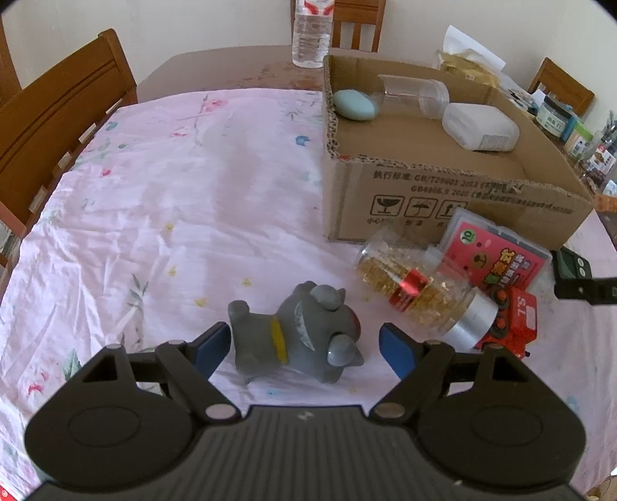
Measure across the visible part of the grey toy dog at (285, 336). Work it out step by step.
Physical size ≈ 6.4 cm
Opposite edges: (232, 344), (360, 327)
Size in pixels = √((360 - 232)² + (344 - 327)²) = 129 px
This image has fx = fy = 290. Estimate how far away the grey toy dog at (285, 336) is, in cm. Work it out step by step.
Distance from the camera = focal length · physical size / size in pixels = 290 · 6.4 / 129 = 14.4 cm
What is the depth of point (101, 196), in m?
0.229
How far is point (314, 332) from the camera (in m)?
0.130
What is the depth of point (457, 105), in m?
0.266
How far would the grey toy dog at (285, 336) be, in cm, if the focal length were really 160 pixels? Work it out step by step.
Distance from the camera = focal length · physical size / size in pixels = 160 · 6.4 / 129 = 7.9 cm
